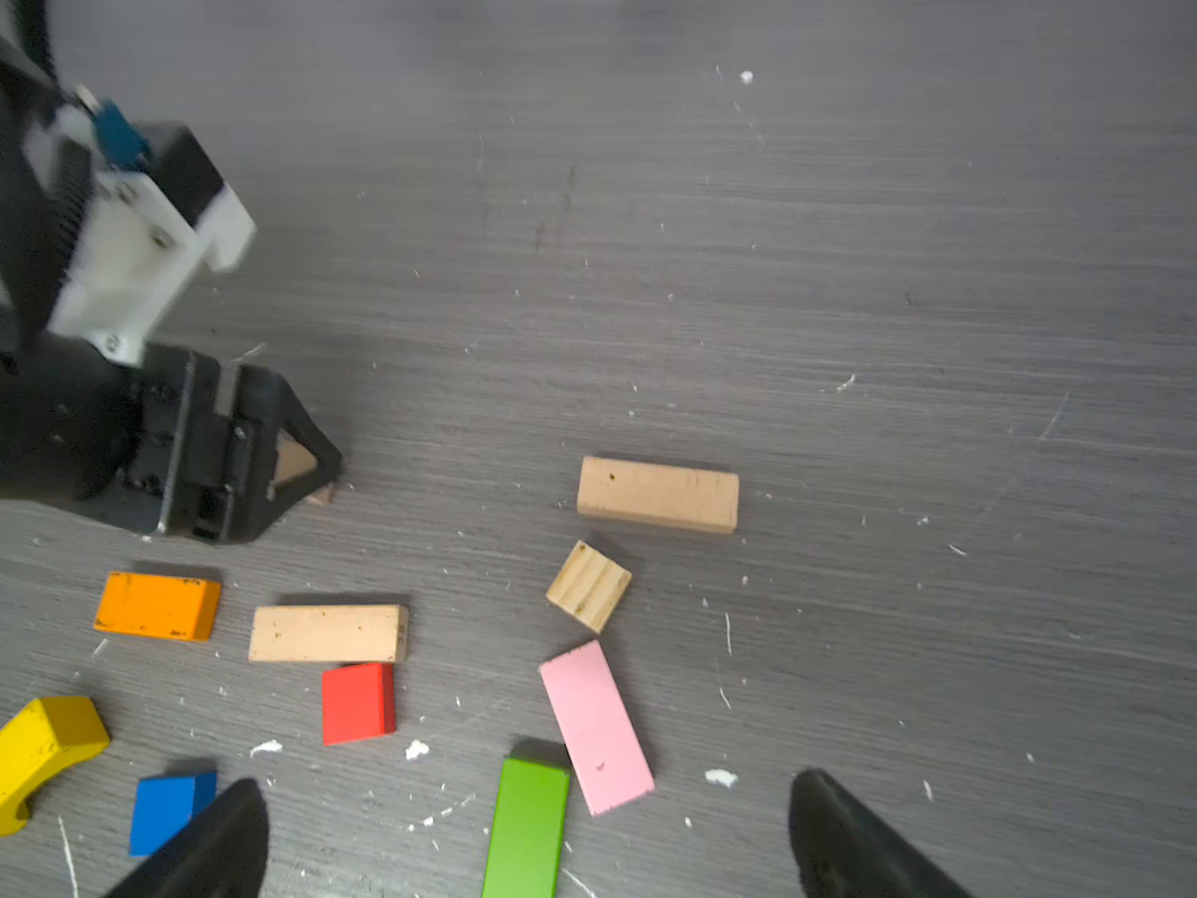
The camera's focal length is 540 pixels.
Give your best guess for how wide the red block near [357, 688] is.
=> Approximately 3.2cm.
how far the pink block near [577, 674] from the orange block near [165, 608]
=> Approximately 21.0cm.
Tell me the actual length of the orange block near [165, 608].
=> Approximately 6.0cm.
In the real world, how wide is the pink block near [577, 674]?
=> Approximately 2.8cm.
